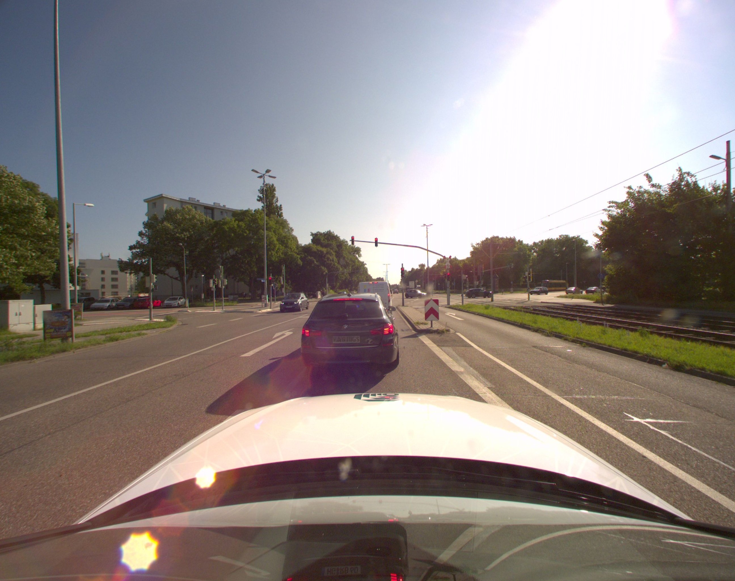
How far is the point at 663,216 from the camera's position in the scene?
67.5ft

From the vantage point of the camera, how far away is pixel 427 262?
55.1 metres

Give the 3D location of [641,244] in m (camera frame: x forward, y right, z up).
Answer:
(24.09, 23.54, 3.86)

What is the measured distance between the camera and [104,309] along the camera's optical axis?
118 ft

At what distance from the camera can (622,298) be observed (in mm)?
25047

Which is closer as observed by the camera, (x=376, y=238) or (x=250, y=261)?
(x=376, y=238)

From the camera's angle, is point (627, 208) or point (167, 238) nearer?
point (627, 208)

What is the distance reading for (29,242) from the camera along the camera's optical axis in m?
19.0

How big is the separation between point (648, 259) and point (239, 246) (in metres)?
52.1

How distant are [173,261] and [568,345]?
56929mm

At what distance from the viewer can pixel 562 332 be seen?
29.1 ft

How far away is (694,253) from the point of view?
19.8 metres

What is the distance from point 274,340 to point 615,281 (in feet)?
112

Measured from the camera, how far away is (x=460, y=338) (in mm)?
8345

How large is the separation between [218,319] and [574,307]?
86.8 feet

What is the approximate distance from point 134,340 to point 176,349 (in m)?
4.28

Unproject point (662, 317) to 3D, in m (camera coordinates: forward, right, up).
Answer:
(14.67, 15.45, -1.50)

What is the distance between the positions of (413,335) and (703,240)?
2400 centimetres

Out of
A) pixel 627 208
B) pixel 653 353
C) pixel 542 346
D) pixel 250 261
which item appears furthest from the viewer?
pixel 250 261

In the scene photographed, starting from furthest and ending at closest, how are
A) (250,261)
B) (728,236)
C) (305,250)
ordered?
(305,250) > (250,261) > (728,236)

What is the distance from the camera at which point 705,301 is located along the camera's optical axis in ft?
60.6

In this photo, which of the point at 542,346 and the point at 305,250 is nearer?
the point at 542,346

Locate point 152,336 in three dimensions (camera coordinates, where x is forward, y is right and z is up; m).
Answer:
(11.27, -9.00, -1.91)
